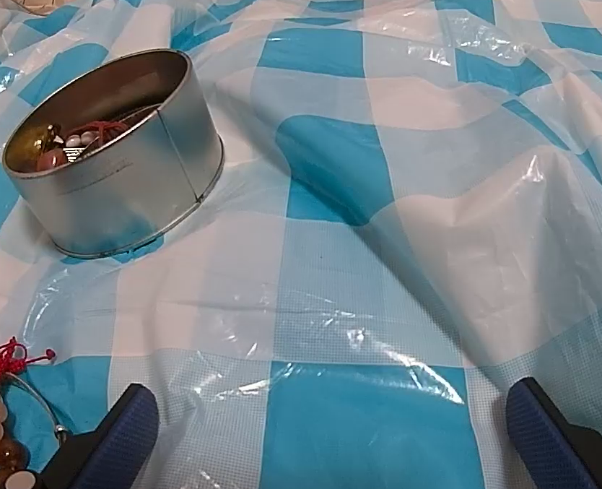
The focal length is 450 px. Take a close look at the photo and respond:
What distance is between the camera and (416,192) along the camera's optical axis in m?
0.13

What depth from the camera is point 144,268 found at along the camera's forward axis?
0.15 m

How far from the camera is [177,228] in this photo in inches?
7.13

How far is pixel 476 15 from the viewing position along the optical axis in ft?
0.93

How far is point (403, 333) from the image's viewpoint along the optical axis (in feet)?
0.42

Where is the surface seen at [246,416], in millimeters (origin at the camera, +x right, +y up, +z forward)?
(-15, -45, 111)

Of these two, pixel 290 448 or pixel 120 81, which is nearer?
pixel 290 448

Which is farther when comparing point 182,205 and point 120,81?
point 120,81

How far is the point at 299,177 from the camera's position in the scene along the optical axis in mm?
183

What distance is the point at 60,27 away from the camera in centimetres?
42.8

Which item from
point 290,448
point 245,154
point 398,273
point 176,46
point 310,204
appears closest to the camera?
point 290,448

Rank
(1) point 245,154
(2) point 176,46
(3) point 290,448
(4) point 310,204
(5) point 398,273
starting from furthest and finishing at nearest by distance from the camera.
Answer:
(2) point 176,46
(1) point 245,154
(4) point 310,204
(5) point 398,273
(3) point 290,448

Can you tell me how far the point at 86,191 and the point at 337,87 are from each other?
0.401ft

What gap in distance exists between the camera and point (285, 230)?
0.508 feet

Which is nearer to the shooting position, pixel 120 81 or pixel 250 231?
pixel 250 231

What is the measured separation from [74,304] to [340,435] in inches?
4.17

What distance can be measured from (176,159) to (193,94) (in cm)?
2.9

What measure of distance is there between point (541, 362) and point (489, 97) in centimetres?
12.9

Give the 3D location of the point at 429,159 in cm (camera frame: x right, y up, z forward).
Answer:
(4.2, 2.9, 14.1)

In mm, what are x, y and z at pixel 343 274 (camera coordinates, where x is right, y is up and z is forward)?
(14, -10, 142)

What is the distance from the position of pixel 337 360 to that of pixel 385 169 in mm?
63

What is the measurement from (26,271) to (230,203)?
106 mm

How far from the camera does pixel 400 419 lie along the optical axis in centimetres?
10.8
